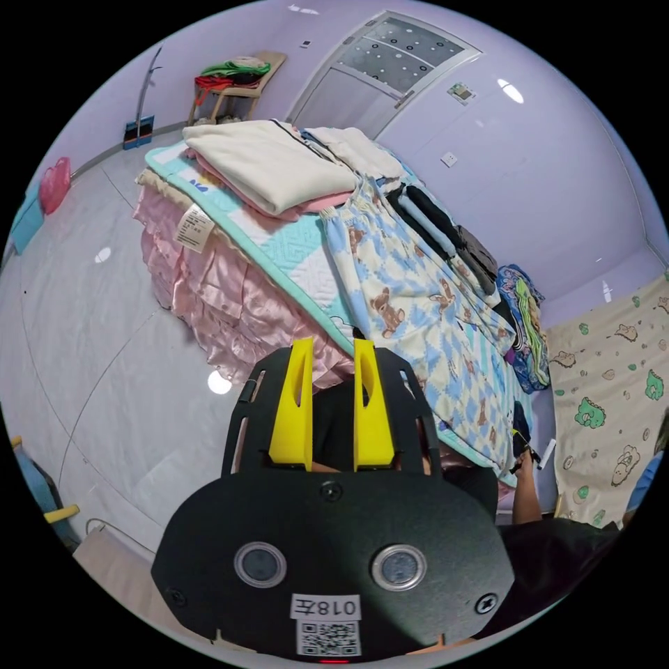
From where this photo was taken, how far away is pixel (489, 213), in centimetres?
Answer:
142.7 cm, roughly.
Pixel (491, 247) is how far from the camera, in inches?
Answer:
Pixel (491, 247) sits about 65.8 in away.
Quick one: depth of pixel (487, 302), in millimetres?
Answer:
986 mm.
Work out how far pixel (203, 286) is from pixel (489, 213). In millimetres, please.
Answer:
That's roughly 2507 mm.
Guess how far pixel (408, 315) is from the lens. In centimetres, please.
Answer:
That's 50.4 cm.
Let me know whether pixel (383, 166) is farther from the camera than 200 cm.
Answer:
No.
